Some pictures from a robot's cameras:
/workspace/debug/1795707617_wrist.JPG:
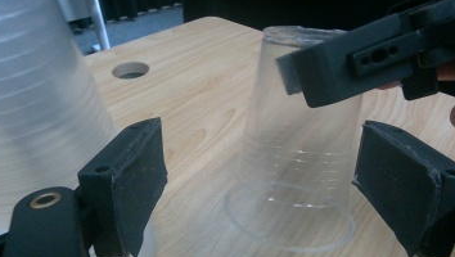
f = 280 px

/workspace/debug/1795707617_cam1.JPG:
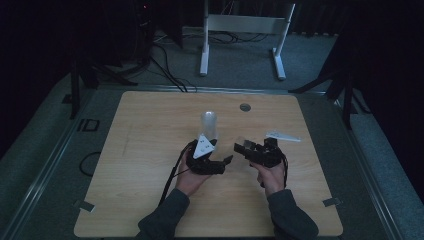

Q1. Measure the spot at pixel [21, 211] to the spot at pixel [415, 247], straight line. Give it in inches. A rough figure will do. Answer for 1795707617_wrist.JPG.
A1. Roughly 4 inches.

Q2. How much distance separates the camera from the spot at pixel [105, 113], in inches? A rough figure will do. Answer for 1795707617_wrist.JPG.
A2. It's roughly 5 inches from the lens.

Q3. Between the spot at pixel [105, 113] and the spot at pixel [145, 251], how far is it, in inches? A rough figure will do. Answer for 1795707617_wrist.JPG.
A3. Around 4 inches.

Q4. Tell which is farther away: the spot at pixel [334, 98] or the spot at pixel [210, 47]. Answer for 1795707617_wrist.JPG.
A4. The spot at pixel [210, 47], it's more distant.

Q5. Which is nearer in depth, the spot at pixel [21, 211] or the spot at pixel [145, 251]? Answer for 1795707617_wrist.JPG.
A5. The spot at pixel [21, 211], it seems.

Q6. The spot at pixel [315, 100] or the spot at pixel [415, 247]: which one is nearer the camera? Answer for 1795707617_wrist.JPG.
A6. The spot at pixel [415, 247] is nearer the lens.

